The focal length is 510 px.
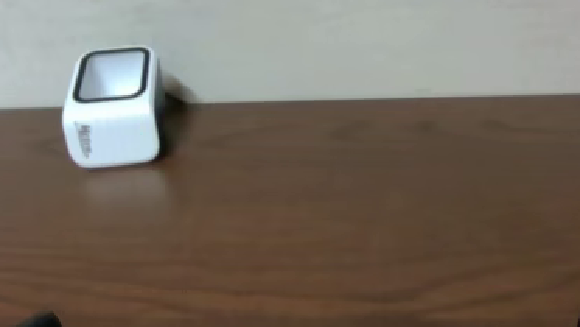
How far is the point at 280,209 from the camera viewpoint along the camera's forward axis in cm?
41.6

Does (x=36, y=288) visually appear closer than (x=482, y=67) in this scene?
Yes

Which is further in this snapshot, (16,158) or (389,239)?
(16,158)

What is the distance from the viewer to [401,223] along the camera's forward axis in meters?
0.39

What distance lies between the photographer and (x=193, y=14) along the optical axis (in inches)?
22.12

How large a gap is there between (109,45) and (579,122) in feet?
1.71

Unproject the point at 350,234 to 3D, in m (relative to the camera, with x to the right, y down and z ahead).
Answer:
(0.046, 0.054, 0.381)

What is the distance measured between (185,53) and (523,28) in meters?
0.37

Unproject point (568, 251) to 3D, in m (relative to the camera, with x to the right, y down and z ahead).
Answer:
(0.196, 0.062, 0.345)

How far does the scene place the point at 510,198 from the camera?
1.325 ft

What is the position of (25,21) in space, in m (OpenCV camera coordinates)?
(-0.303, -0.163, 0.588)

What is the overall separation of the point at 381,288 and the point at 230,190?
0.17 metres

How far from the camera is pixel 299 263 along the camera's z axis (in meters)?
0.36

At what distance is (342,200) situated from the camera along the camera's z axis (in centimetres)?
42.0

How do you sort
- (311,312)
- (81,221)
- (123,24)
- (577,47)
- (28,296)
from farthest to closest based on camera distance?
(123,24) > (577,47) > (81,221) > (28,296) > (311,312)

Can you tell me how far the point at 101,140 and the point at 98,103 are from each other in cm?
3.5

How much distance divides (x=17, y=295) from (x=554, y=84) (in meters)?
0.55

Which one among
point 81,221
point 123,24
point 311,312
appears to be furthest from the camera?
point 123,24

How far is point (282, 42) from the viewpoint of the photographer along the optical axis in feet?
1.85

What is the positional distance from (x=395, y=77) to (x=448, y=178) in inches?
6.87

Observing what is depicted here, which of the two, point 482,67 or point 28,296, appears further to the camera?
point 482,67

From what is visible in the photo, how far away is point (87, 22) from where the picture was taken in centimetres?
58.1

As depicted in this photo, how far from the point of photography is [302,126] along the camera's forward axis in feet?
1.77
